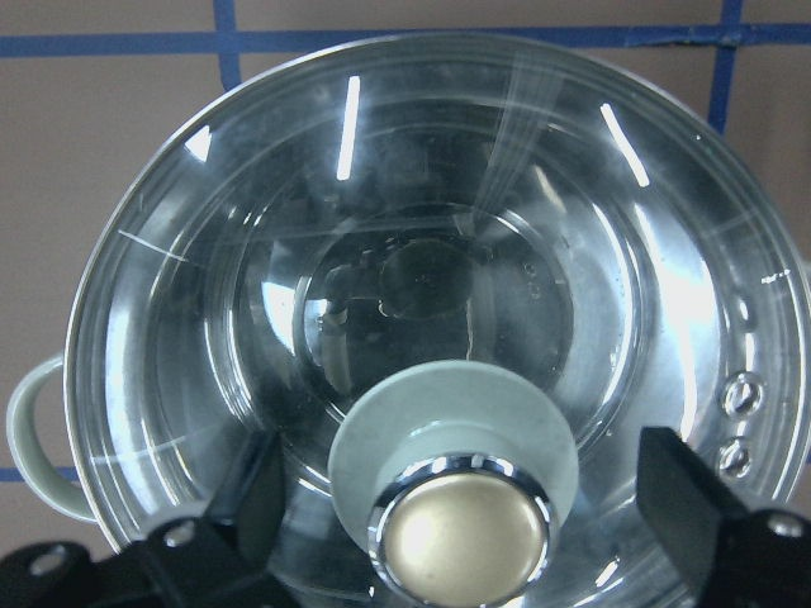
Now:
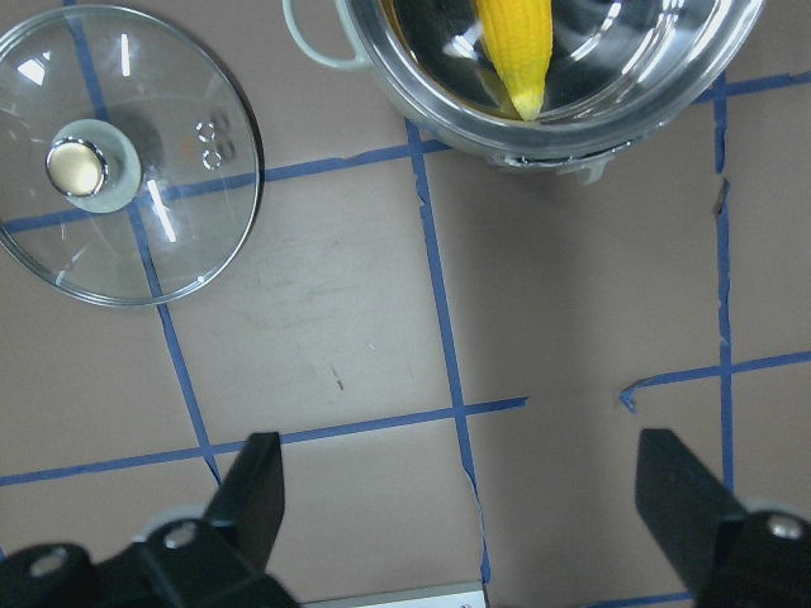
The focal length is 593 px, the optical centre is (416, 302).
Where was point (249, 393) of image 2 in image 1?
out of view
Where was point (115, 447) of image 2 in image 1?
out of view
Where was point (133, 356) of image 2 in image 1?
out of view
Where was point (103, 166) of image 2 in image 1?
out of view
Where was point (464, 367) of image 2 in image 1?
out of view
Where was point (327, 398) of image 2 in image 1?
out of view
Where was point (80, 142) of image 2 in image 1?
out of view
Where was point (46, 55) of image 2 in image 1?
out of view
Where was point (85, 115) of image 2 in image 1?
out of view
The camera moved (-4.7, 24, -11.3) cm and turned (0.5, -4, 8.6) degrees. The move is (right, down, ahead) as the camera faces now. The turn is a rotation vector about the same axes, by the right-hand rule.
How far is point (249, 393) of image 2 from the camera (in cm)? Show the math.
Same point in image 1: out of view, so can't triangulate
Estimated depth ≈ 54.0 cm
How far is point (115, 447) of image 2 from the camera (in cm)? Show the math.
Same point in image 1: out of view, so can't triangulate
Estimated depth ≈ 55.8 cm
